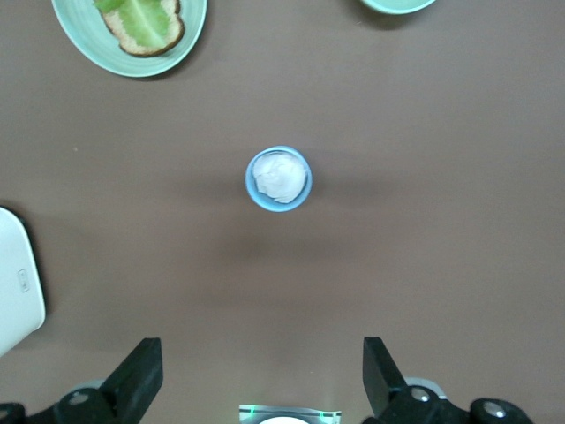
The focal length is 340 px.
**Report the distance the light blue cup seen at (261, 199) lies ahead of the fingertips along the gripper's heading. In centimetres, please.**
Approximately 28.3 centimetres.

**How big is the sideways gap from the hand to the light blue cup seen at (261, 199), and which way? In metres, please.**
Left 0.021 metres.

